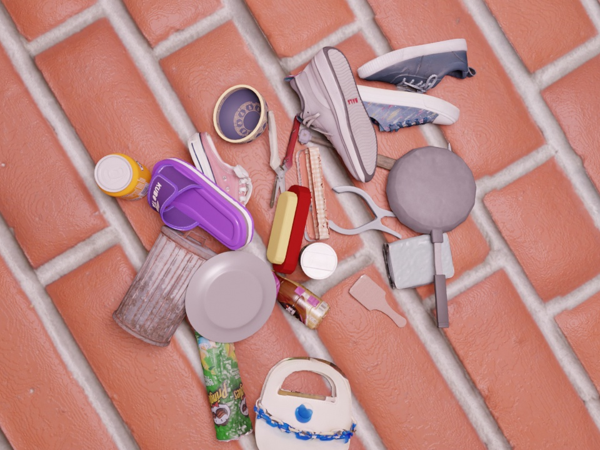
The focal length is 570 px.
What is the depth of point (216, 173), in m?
1.05
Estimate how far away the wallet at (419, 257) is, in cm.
113.8
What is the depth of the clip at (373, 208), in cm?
114.9
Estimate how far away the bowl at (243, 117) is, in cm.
112.3
